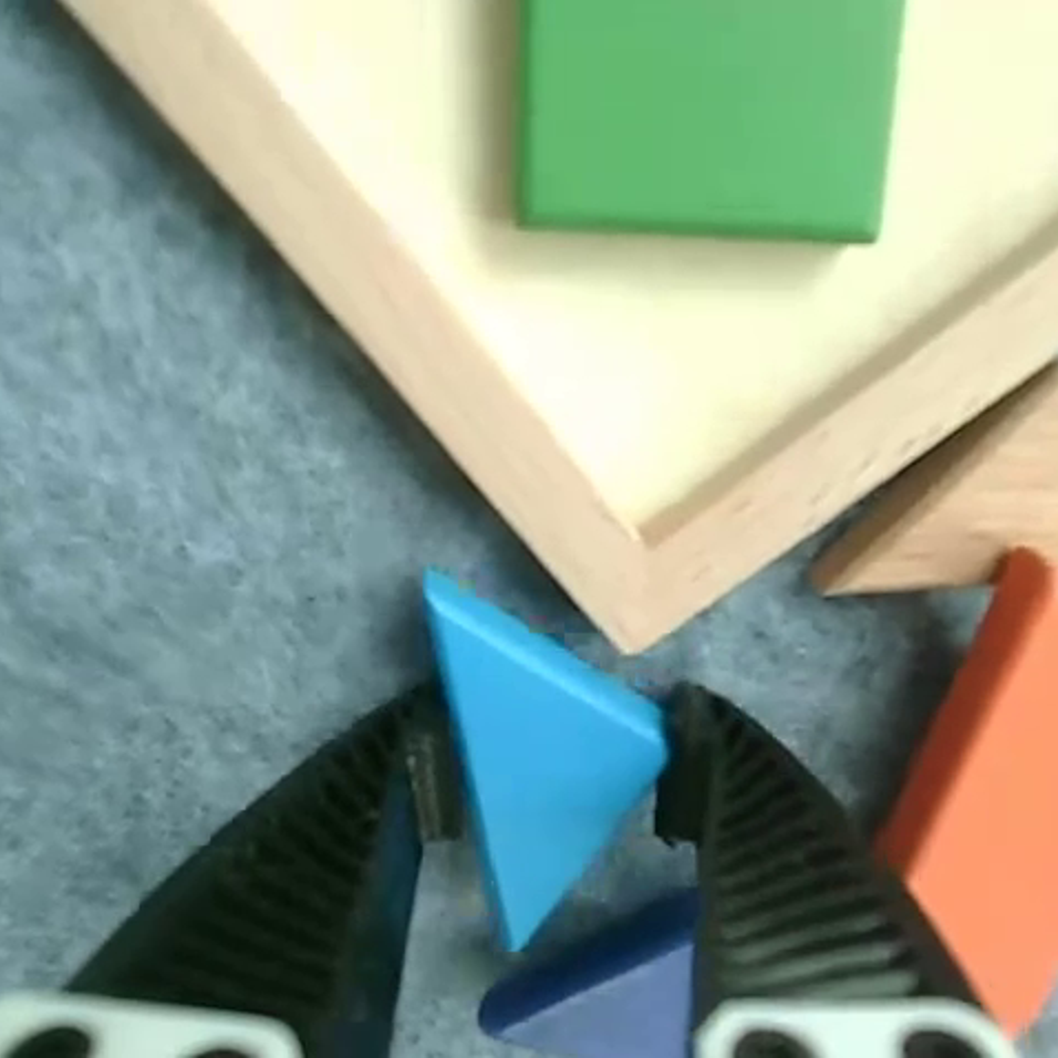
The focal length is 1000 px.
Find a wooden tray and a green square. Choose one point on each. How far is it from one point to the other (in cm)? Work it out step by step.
Wooden tray: pixel (395, 326), depth ≈ 10.1 cm
Green square: pixel (707, 109), depth ≈ 9.3 cm
Gap in the image plane ≈ 3.6 cm
Depth gap = 10.1 - 9.3 = 0.8 cm
Straight-line distance = √(gap in the image plane² + depth gap²) = √(3.6² + 0.8²) = 3.7 cm
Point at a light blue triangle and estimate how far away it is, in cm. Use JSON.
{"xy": [547, 775], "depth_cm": 10.8}
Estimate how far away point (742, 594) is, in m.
0.12
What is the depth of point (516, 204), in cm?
9.7
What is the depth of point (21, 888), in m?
0.13
